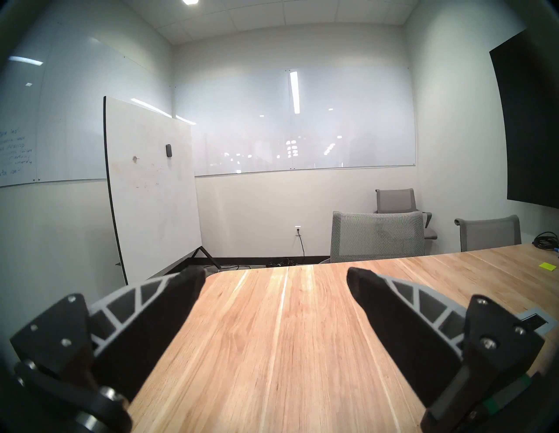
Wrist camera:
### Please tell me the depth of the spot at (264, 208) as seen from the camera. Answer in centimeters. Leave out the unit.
264.0

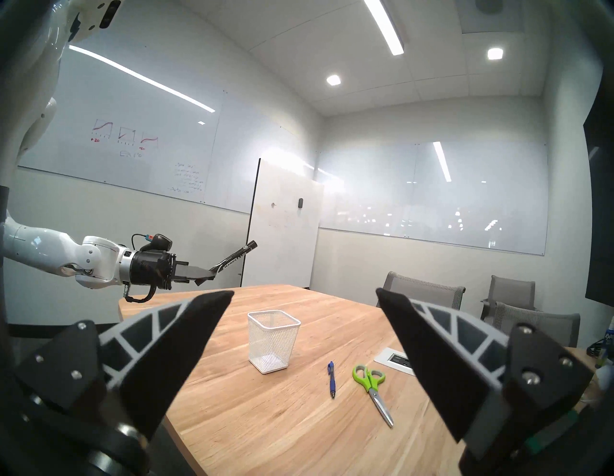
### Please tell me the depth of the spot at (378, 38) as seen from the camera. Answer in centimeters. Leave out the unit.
197.5

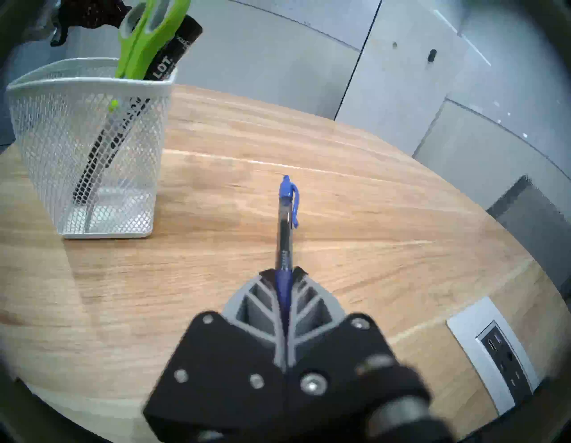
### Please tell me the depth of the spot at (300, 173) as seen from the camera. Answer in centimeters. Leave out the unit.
33.2

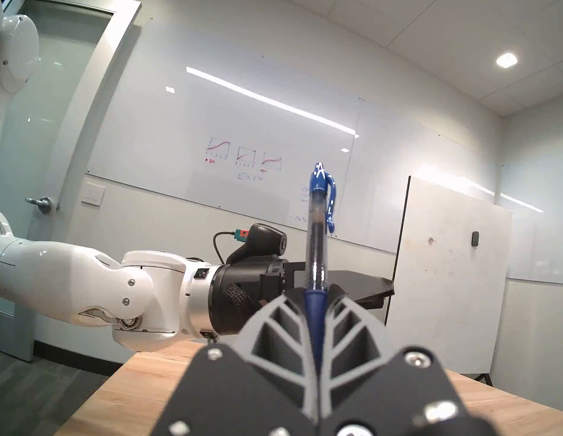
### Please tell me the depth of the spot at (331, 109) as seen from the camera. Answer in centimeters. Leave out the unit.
225.4

